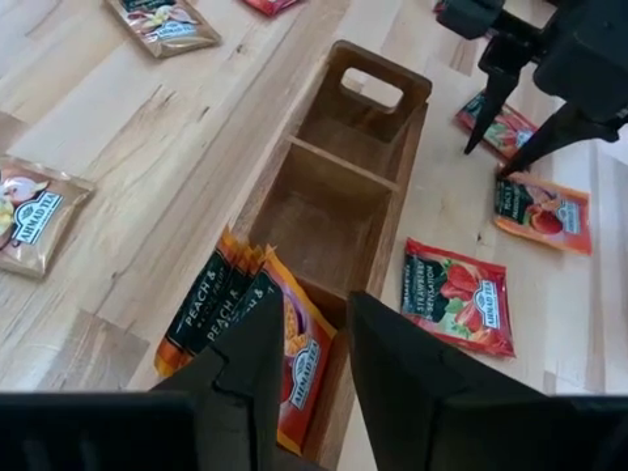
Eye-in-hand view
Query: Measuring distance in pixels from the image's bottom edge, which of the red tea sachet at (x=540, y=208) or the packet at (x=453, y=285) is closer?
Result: The packet.
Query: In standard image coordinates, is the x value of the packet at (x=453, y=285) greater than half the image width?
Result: Yes.
